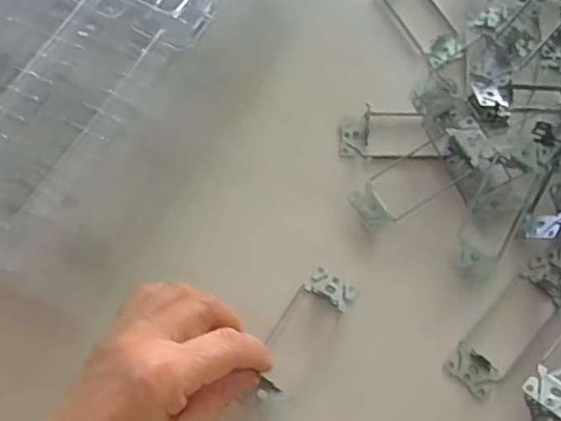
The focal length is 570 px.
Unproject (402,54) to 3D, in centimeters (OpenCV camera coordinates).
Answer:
(9.8, -12.4, 45.6)

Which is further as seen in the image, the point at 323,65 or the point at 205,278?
the point at 323,65

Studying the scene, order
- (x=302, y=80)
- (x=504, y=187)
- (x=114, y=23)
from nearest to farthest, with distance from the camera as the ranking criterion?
(x=114, y=23) < (x=504, y=187) < (x=302, y=80)

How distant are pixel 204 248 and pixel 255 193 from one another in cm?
5.4

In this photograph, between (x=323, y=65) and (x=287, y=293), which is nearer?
(x=287, y=293)

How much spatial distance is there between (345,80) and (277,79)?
0.054m

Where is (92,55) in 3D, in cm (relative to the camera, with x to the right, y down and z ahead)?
(-11.7, -9.6, 35.9)

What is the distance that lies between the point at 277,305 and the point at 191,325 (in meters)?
0.081

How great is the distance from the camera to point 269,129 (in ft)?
1.402

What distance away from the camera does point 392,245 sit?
1.301 ft

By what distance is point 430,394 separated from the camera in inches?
14.37

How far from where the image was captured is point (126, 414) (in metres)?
0.283

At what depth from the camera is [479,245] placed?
39.3 cm

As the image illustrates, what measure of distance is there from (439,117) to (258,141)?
0.134m

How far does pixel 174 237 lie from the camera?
1.332 feet

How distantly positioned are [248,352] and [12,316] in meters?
0.175

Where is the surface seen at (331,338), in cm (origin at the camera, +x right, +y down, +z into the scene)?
(3.4, 8.6, 37.9)

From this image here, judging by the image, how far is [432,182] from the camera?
0.407 metres

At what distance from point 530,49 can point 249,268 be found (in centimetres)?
27.4

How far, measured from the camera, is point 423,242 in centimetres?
39.3

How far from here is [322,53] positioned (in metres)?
0.451

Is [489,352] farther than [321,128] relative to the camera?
No

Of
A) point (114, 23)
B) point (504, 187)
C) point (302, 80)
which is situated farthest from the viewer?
point (302, 80)
